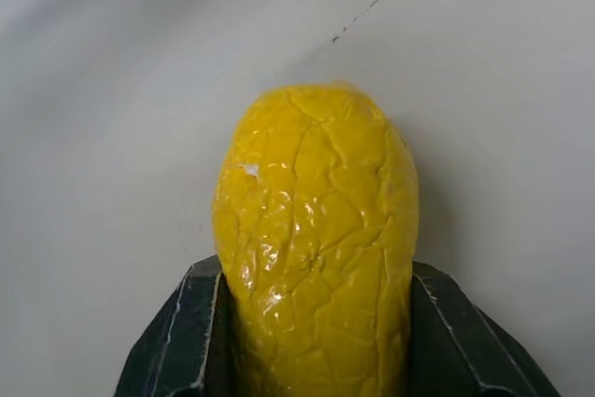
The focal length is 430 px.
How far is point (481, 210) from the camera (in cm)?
10.5
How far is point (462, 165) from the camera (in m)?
0.109
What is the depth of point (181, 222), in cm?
12.5
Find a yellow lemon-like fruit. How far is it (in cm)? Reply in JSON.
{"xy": [315, 202], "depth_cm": 7.2}
